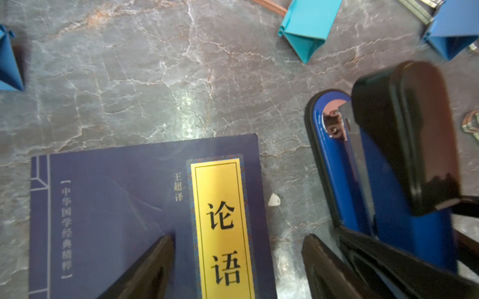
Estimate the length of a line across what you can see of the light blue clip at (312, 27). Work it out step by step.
Real size ≈ 3.1 cm
Opposite edges: (285, 15), (328, 34)
Size in the image = √((328 − 285)² + (34 − 15)²) = 47 px
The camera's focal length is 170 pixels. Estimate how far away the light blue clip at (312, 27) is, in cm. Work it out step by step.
Distance from the camera = focal length × real size ÷ size in the image = 170 × 3.1 ÷ 47 = 11.2 cm
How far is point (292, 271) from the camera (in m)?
0.113
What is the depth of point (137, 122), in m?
0.111
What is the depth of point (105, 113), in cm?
10.9
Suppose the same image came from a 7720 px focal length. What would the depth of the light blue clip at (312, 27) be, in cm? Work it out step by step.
Distance from the camera = focal length × real size ÷ size in the image = 7720 × 3.1 ÷ 47 = 509.2 cm
